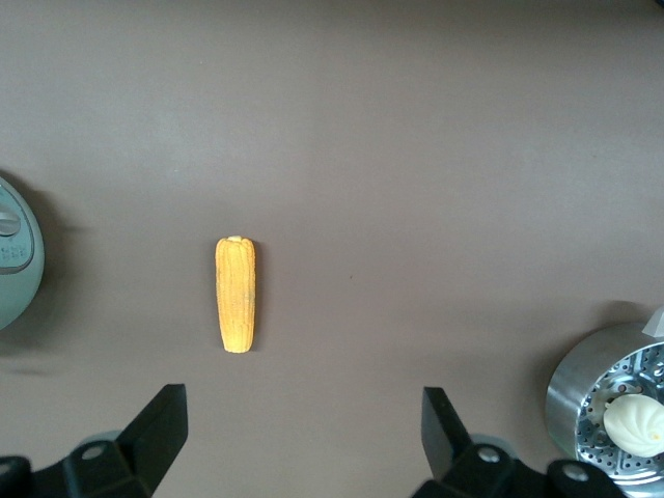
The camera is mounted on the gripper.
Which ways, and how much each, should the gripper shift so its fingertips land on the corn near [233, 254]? Left 0.114m, up 0.014m, forward 0.354m
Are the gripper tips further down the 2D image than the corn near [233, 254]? Yes
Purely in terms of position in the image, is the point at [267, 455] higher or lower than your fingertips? Lower
